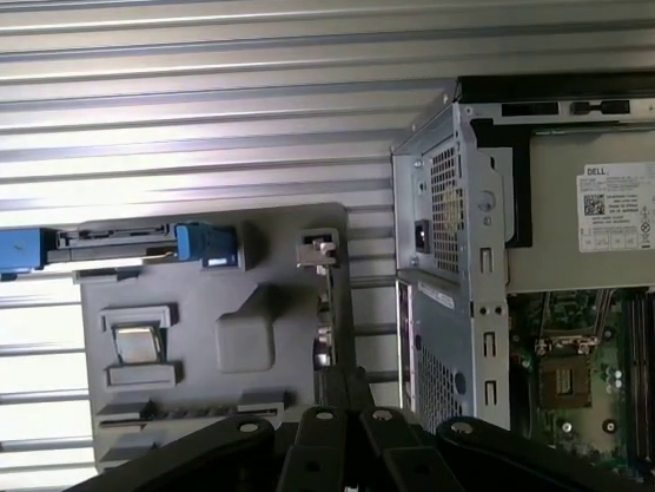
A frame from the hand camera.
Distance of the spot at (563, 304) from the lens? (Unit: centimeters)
37.6

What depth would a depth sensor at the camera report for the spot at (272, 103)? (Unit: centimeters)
37.3

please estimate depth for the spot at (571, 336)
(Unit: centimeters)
37.4

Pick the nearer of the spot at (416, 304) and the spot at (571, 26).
spot at (416, 304)

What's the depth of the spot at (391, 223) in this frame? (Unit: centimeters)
38.1

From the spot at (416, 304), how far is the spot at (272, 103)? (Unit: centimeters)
19.5

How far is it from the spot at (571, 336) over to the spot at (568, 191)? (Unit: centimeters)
19.2

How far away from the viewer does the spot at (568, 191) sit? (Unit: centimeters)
22.8

